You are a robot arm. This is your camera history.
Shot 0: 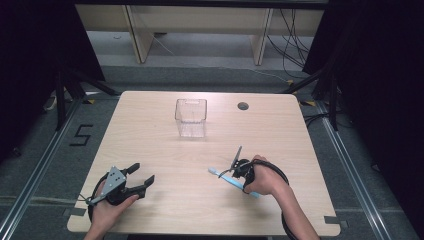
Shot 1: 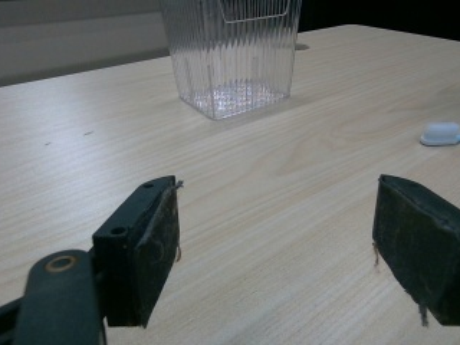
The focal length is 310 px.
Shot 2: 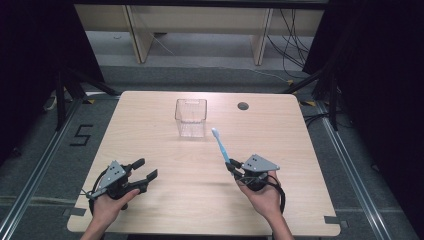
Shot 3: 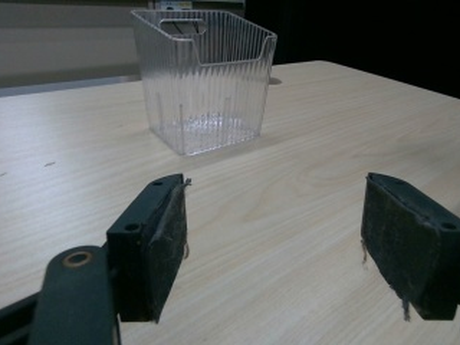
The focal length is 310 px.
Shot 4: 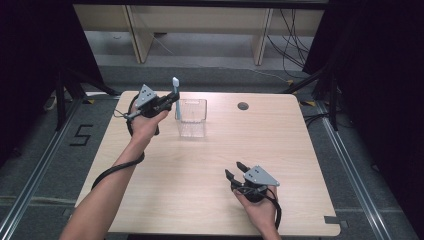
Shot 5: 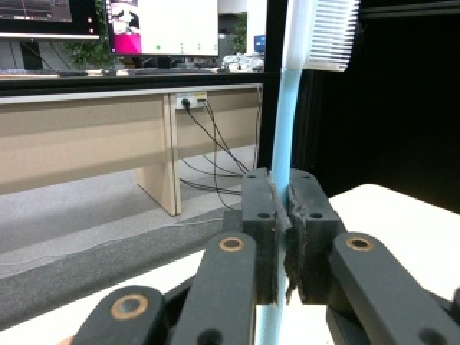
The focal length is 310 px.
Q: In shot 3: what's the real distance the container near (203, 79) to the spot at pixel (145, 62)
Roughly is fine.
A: Taking depth into account, the container near (203, 79) and the spot at pixel (145, 62) are 66mm apart.
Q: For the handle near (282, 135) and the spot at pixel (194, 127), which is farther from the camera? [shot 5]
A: Comparing the handle near (282, 135) with the spot at pixel (194, 127), the object at greater depth is the spot at pixel (194, 127).
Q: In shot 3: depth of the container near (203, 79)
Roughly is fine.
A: The container near (203, 79) sits 263mm from the camera.
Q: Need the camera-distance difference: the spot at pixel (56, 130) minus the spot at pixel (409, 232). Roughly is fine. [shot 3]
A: Along the optical axis, the spot at pixel (56, 130) is offset behind the spot at pixel (409, 232) by 258mm.
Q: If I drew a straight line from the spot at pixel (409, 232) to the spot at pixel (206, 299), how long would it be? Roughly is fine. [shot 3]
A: A straight line from the spot at pixel (409, 232) to the spot at pixel (206, 299) would be 121mm long.
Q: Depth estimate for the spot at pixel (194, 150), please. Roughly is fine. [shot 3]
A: In camera coordinates, the spot at pixel (194, 150) has a depth of 297mm.
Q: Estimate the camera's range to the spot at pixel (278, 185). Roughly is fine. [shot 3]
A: The range from the camera to the spot at pixel (278, 185) is 261mm.
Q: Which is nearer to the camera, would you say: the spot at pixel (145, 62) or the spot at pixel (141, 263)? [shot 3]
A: From the camera's viewpoint, the closer of the spot at pixel (145, 62) and the spot at pixel (141, 263) is the spot at pixel (141, 263).
